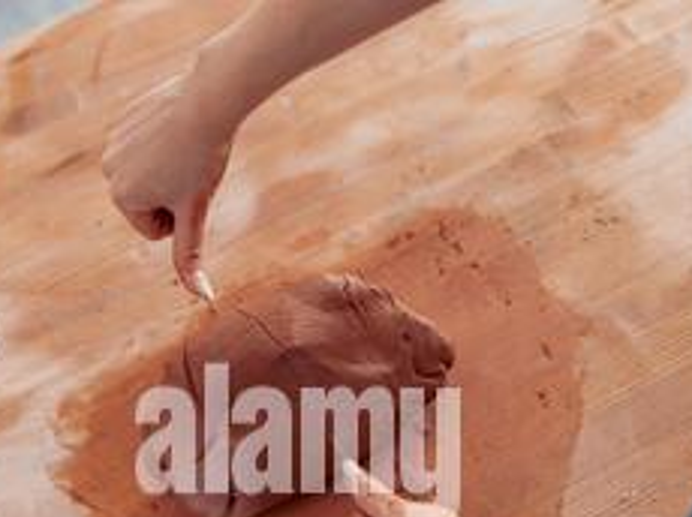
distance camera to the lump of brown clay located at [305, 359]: 1.47 metres
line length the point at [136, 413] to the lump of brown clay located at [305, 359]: 0.14 metres
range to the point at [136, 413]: 1.51 metres
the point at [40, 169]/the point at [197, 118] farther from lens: The point at [40, 169]
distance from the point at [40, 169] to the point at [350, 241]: 0.26 metres
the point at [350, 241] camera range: 1.57 metres
